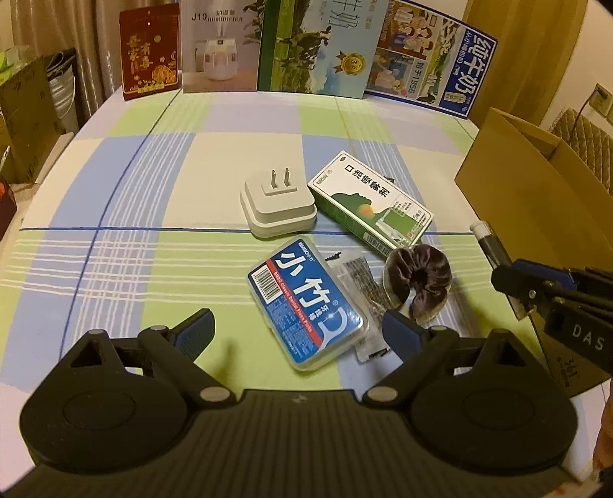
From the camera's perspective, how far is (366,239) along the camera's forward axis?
0.844 ft

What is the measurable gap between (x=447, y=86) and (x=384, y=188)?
1.432 feet

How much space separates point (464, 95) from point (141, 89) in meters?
0.654

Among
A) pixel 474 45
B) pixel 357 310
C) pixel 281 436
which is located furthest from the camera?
pixel 474 45

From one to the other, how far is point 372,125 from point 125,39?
437 millimetres

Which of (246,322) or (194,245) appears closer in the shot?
(246,322)

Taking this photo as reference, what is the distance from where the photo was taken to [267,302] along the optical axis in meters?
0.187

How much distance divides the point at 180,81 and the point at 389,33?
0.392 m

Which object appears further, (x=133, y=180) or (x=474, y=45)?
(x=474, y=45)

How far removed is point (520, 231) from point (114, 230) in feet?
1.392

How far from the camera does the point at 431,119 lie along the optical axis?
49.3cm

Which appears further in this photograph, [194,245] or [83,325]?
[194,245]

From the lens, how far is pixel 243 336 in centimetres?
19.6

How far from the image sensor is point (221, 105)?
1.318 ft

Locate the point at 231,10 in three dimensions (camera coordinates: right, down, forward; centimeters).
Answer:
(-10.3, -35.4, 32.0)

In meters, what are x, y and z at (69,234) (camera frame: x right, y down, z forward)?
(-0.232, -0.008, 0.221)

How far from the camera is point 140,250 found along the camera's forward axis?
0.742ft

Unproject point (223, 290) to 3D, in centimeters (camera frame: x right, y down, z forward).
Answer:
(-5.9, 3.7, 21.8)

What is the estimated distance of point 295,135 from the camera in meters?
0.371

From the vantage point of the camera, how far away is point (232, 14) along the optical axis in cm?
32.6

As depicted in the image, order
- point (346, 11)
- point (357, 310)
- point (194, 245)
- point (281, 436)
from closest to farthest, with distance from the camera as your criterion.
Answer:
point (281, 436) → point (357, 310) → point (194, 245) → point (346, 11)

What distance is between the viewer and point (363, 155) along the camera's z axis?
0.362 meters

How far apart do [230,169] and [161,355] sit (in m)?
0.263
